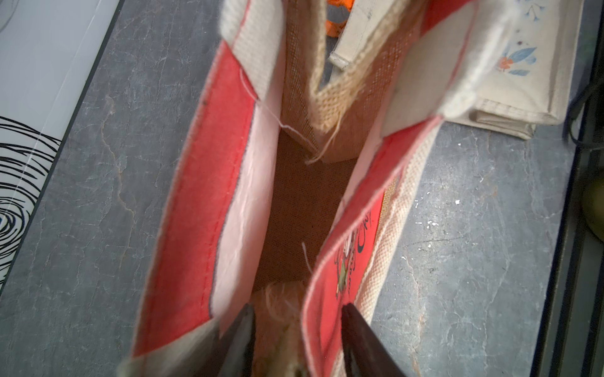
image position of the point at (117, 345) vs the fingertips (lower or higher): lower
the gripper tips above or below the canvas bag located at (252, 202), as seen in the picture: below
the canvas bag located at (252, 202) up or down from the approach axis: up
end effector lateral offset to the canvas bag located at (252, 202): 2 centimeters to the left
